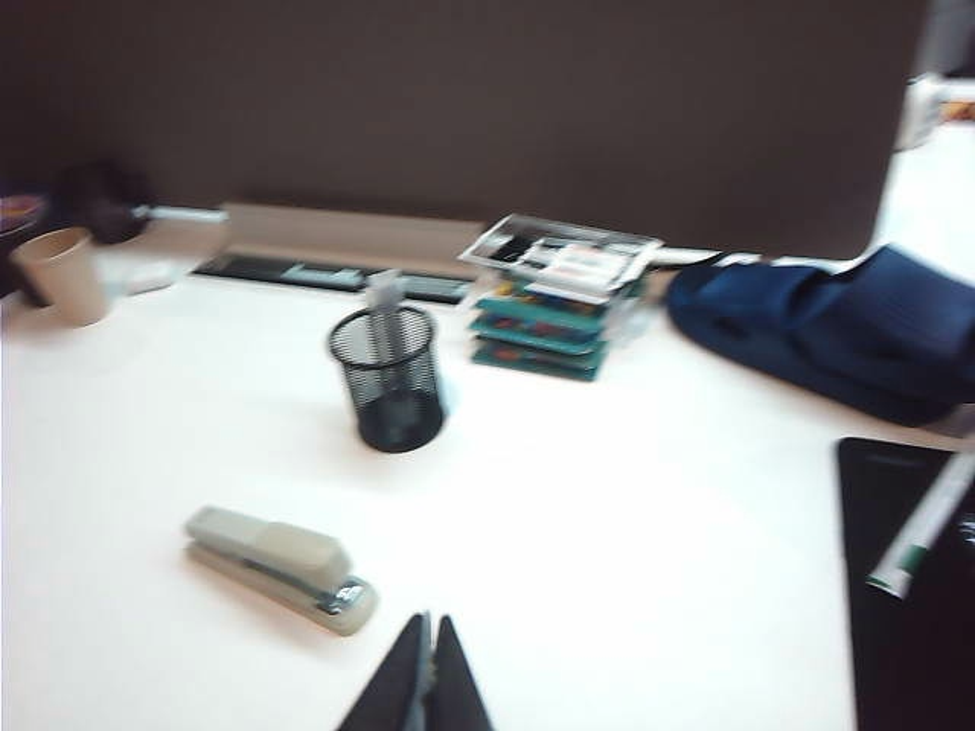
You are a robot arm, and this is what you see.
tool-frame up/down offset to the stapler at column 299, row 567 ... Down: 26.5 cm.
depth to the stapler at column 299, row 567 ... 44.8 cm.
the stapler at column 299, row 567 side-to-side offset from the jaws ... Left: 12.3 cm.
